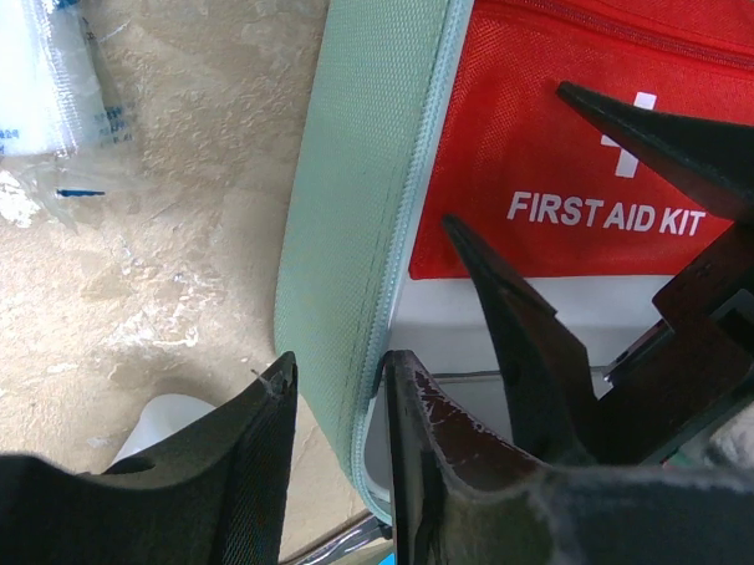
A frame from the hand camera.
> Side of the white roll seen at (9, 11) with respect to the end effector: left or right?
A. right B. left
B. left
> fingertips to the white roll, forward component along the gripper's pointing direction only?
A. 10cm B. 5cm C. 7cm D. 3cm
B. 5cm
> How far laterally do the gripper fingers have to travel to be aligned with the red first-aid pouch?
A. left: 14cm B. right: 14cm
B. right: 14cm
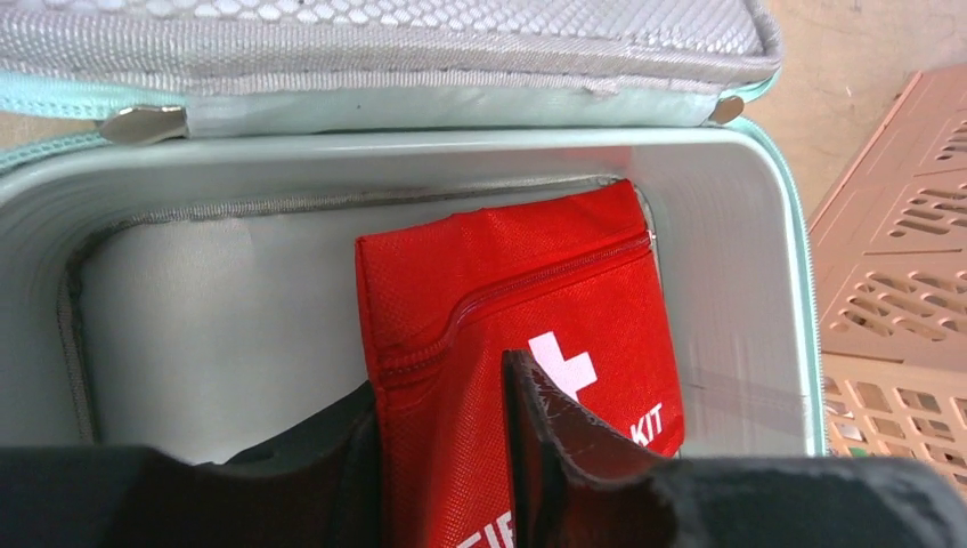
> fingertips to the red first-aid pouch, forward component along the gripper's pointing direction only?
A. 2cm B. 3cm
B. 3cm
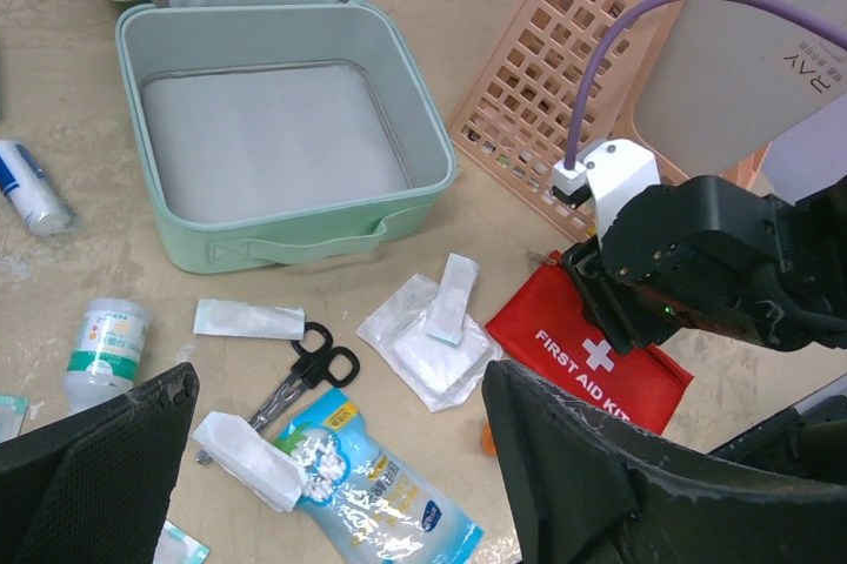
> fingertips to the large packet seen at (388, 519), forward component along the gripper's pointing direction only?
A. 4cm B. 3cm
A. 4cm
